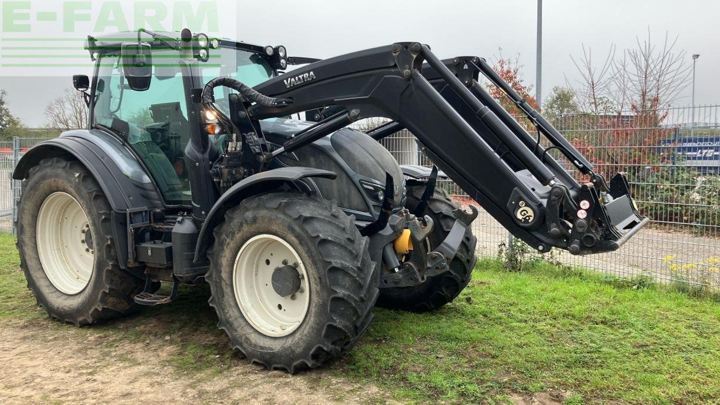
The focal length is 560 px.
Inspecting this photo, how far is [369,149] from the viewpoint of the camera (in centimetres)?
472

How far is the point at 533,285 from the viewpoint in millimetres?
6645

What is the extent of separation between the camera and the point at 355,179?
448 cm

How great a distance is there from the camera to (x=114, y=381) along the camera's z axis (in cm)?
389

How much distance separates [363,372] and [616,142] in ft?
15.9

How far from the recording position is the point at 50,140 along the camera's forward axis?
203 inches

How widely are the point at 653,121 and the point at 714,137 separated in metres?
0.79

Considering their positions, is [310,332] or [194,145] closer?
[310,332]

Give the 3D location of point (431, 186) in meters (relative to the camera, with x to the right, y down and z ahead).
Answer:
(0.64, -0.15, 4.99)

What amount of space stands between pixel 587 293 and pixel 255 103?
425 cm

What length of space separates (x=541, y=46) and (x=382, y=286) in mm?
7944

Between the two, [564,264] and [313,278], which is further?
[564,264]

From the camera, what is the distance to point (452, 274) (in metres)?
5.27

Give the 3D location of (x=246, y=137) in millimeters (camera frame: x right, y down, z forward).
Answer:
(-905, -516, 4490)

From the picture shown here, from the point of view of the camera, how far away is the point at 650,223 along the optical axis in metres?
6.79

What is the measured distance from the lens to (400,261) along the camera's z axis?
175 inches

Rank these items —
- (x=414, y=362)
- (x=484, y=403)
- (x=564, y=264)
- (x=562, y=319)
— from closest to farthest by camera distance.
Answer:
(x=484, y=403), (x=414, y=362), (x=562, y=319), (x=564, y=264)

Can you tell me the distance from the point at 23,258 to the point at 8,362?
1559mm

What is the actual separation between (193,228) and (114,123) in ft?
5.43

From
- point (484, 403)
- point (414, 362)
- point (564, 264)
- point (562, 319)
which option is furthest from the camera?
point (564, 264)

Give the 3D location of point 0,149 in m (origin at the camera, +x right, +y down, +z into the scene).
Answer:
(-7.33, -1.08, 11.49)

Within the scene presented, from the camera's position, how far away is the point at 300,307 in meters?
4.09

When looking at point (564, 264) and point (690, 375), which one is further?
point (564, 264)
